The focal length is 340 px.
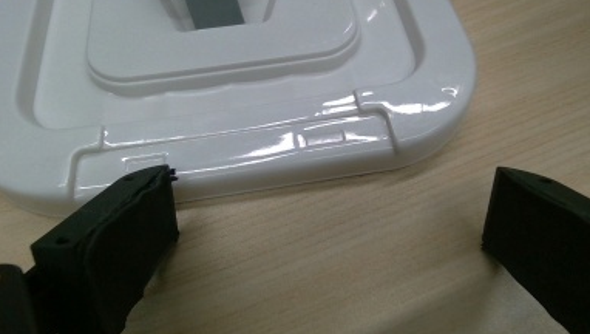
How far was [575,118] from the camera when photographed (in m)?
0.116

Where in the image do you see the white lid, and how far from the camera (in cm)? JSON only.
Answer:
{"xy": [220, 95], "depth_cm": 11.5}

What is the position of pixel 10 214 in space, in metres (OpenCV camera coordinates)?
(-0.090, 0.015, 0.106)

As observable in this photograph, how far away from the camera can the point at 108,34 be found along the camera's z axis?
12.2 centimetres

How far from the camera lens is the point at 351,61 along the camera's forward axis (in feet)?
0.394

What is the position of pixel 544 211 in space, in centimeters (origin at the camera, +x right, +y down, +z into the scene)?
(5.2, 0.9, 6.8)

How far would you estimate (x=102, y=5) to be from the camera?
12.9 cm

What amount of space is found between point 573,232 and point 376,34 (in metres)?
0.091

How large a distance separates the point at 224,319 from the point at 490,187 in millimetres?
90

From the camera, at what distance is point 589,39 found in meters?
0.131

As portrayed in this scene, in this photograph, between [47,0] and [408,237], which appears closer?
[408,237]

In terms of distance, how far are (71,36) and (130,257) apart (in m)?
0.104

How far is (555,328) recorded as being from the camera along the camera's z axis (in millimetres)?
89

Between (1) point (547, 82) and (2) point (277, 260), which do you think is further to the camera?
(1) point (547, 82)

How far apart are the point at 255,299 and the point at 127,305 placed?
3.5cm

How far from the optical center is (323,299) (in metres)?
0.093

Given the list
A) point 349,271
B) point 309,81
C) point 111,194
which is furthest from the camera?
point 309,81

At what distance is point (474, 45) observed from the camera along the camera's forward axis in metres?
0.130
